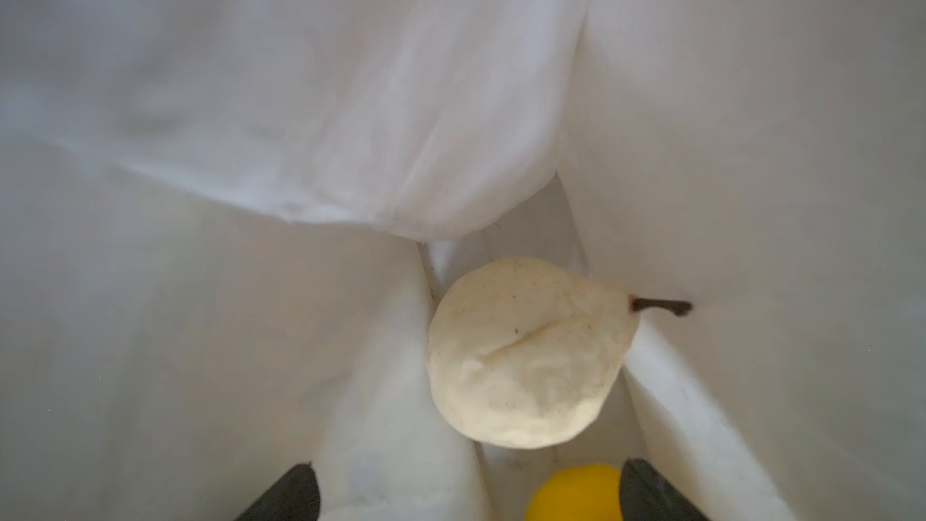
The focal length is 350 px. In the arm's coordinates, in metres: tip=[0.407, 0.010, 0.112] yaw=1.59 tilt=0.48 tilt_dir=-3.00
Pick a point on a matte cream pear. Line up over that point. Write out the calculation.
Matte cream pear: pixel (529, 355)
Spot straight below the gripper: (472, 431)
Gap right in the image ≈ 0.020 m
Gap up in the image ≈ 0.027 m
Image right, in the arm's axes = (cos(yaw), sin(yaw)) = (cos(1.59), sin(1.59)) = (-0.019, 1.000)
Image up, in the arm's axes = (-sin(yaw), cos(yaw)) = (-1.000, -0.019)
Move = gap right * image right + gap up * image up = 0.020 * (-0.019, 1.000) + 0.027 * (-1.000, -0.019) = (-0.027, 0.019) m
New position = tip + move = (0.407, 0.010) + (-0.027, 0.019) = (0.380, 0.029) m
Distance to move = sqrt((-0.027)^2 + 0.019^2) = 0.033 m
Already lined up (within 0.02 m)? 0.033 >= 0.02, so no
